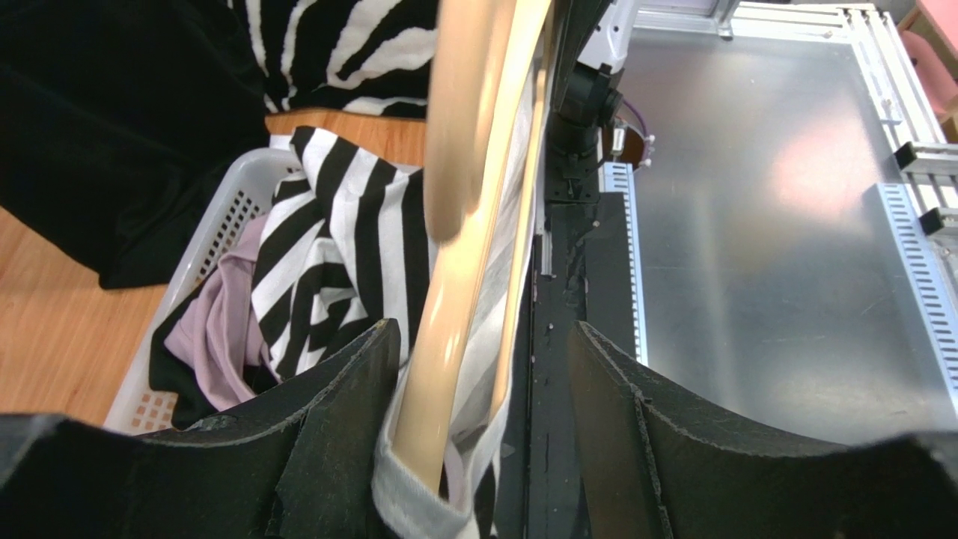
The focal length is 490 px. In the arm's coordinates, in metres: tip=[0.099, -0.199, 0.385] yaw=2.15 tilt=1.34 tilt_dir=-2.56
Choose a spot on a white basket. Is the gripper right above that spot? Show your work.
White basket: at (141, 410)
Going straight down, the gripper lands at: (483, 336)
Offset right in the picture ≈ -0.295 m
Offset up in the picture ≈ 0.026 m (as if seen from straight overhead; perspective puts the point's pixel below the landing spot)
Picture right, in the arm's axes = (cos(yaw), sin(yaw)) = (cos(2.15), sin(2.15)) = (-0.547, 0.837)
Picture up, in the arm's axes = (-sin(yaw), cos(yaw)) = (-0.837, -0.547)
Move = offset right * picture right + offset up * picture up = -0.295 * (-0.547, 0.837) + 0.026 * (-0.837, -0.547) = (0.140, -0.261) m
Goal = tip + move = (0.099, -0.199) + (0.140, -0.261) = (0.239, -0.460) m
Length of the move = sqrt(0.140^2 + (-0.261)^2) = 0.296 m
Lined up (within 0.02 m)? 0.296 >= 0.02, so no
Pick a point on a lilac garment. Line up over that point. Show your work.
Lilac garment: at (214, 339)
Going straight down, the gripper lands at: (483, 336)
Offset right in the picture ≈ -0.220 m
Offset up in the picture ≈ 0.076 m
Picture right, in the arm's axes = (cos(yaw), sin(yaw)) = (cos(2.15), sin(2.15)) = (-0.547, 0.837)
Picture up, in the arm's axes = (-sin(yaw), cos(yaw)) = (-0.837, -0.547)
Move = offset right * picture right + offset up * picture up = -0.220 * (-0.547, 0.837) + 0.076 * (-0.837, -0.547) = (0.057, -0.226) m
Goal = tip + move = (0.099, -0.199) + (0.057, -0.226) = (0.156, -0.425) m
Length of the move = sqrt(0.057^2 + (-0.226)^2) = 0.233 m
Already lined up (within 0.02 m)? 0.233 >= 0.02, so no
